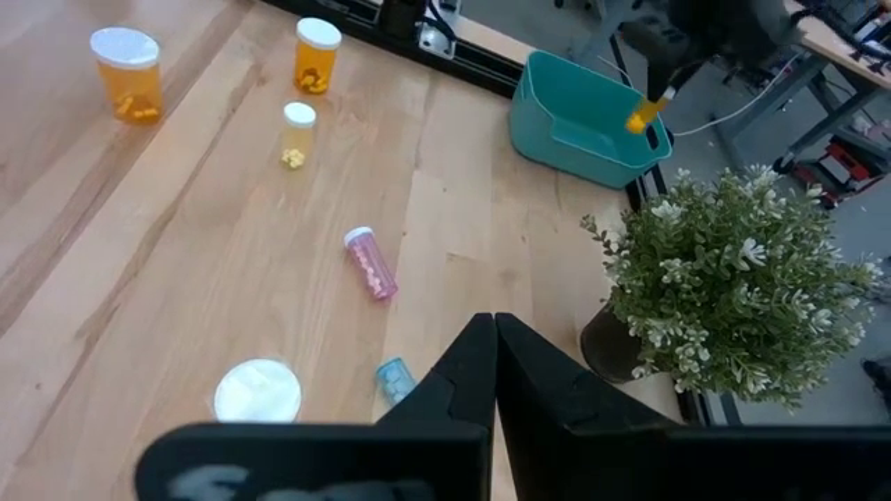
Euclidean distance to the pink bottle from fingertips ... 293 millimeters
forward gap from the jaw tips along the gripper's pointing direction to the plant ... 161 millimeters
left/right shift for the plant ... Right by 173 millimeters
